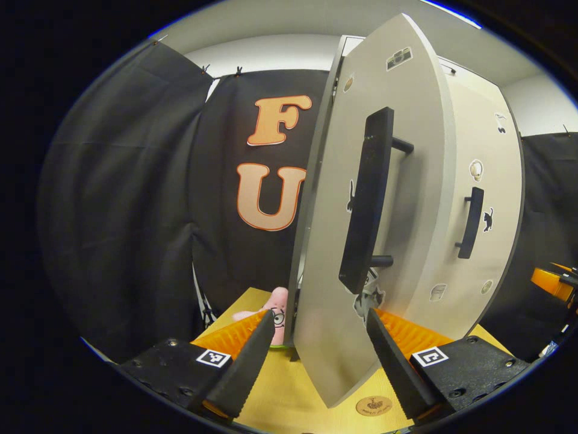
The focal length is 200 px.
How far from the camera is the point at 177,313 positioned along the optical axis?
26.31 inches

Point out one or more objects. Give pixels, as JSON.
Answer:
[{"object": "wooden table", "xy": [299, 398]}]

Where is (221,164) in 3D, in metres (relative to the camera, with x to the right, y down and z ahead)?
(-0.305, -0.261, 0.792)

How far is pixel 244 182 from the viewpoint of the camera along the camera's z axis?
2.558 feet

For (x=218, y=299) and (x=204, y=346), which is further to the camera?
(x=218, y=299)

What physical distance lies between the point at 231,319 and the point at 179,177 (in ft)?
2.156

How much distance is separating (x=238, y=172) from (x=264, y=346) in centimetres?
77.1

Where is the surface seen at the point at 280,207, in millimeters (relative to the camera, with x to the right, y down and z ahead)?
(-33, -44, 757)

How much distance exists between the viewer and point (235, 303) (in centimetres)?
67.7

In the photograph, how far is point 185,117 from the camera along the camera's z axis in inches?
27.21

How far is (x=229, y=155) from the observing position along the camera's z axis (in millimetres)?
788

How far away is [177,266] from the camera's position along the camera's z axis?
2.317ft

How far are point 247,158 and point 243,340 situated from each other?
787 mm

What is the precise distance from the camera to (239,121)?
78.6cm

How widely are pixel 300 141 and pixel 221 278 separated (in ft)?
2.514

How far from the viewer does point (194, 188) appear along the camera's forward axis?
770 millimetres

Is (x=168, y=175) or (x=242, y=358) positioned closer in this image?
(x=242, y=358)

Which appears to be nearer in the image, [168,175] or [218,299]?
[168,175]
